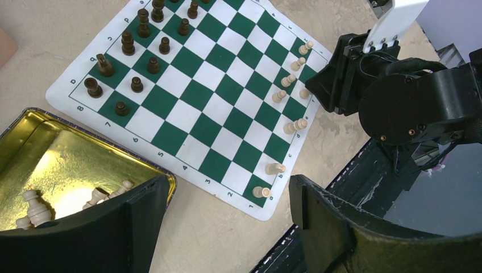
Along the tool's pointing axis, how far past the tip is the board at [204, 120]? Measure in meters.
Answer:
Roughly 0.174 m.
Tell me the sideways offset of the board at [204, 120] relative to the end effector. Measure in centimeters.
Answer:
4.9 cm to the left.
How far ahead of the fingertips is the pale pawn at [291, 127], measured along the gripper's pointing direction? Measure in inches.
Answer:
Roughly 7.5 in.
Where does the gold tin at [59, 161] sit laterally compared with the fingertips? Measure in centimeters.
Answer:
20.6 cm to the left.
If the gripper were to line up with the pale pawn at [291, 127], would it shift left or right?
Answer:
Right.
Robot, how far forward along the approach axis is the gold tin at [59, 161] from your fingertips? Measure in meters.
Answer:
Roughly 0.087 m.
